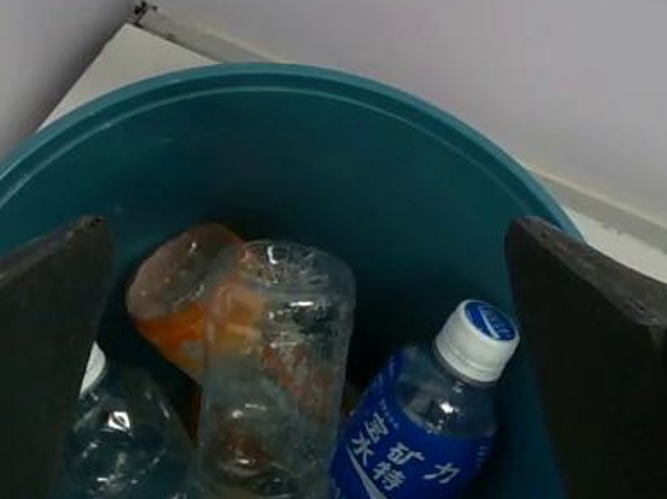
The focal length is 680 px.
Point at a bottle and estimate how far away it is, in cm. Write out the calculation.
Position in the image: (415, 444)
Edges: (361, 397), (476, 473)
Size in the image = sqrt((476 - 361)^2 + (473 - 397)^2) = 138 px
Actual size: about 6.0 cm
Distance = focal length * actual size / size in the image = 680 * 6.0 / 138 = 29.6 cm
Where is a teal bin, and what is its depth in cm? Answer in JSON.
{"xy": [334, 163], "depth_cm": 31.3}
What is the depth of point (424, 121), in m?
0.286
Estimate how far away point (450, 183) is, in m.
0.290
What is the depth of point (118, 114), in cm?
26.5
